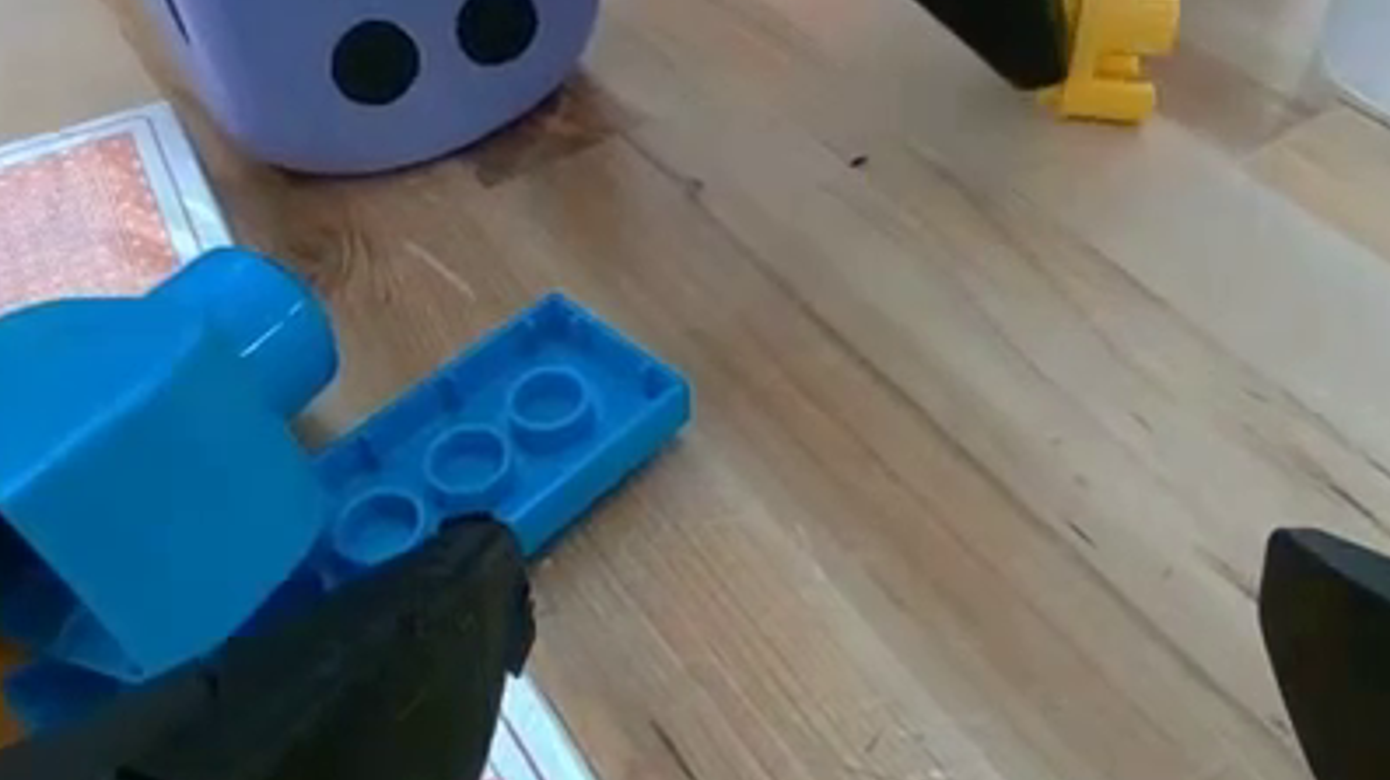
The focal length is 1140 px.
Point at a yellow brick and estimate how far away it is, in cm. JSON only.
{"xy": [1111, 26], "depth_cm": 22.7}
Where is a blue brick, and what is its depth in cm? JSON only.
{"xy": [194, 473], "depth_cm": 13.4}
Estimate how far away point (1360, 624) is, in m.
0.091
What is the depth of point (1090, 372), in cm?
20.1
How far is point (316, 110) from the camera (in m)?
0.215
